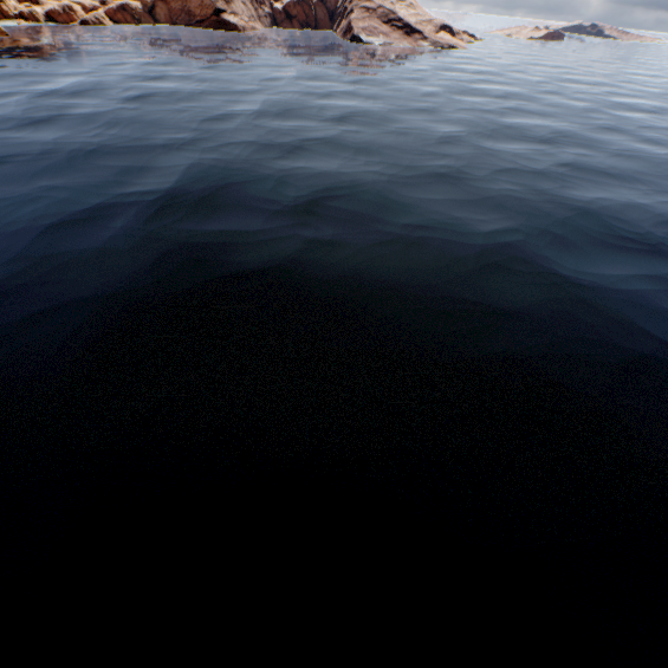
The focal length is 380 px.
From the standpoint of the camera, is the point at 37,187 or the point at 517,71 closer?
the point at 37,187

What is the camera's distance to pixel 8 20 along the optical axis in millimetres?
71468

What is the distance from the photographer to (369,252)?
1807 cm

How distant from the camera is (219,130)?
30926mm

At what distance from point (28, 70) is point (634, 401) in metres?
62.7

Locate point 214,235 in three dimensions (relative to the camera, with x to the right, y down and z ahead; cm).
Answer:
(-575, -475, 1832)

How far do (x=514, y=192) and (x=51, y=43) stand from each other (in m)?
73.5

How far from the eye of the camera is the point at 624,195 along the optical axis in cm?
2580

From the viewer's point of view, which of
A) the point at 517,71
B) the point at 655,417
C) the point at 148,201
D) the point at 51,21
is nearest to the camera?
the point at 655,417

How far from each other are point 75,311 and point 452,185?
22706 millimetres

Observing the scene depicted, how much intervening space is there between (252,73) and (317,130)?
2642cm

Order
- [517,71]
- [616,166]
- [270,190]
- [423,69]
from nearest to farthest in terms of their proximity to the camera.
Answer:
1. [270,190]
2. [616,166]
3. [423,69]
4. [517,71]

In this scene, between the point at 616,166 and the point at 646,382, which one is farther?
the point at 616,166

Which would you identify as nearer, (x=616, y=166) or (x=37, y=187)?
(x=37, y=187)

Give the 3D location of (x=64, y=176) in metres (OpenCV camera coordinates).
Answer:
(-15.70, -9.19, 22.31)

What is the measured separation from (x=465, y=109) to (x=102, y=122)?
3662cm

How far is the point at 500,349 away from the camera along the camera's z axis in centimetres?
1353

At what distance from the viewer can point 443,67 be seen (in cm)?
6716

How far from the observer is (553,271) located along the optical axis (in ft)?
58.2

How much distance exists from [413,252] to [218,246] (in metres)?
9.22

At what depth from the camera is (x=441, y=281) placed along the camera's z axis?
651 inches

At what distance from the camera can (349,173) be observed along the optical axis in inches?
1008

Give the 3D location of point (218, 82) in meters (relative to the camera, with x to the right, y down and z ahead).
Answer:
(-13.76, -29.95, 45.29)
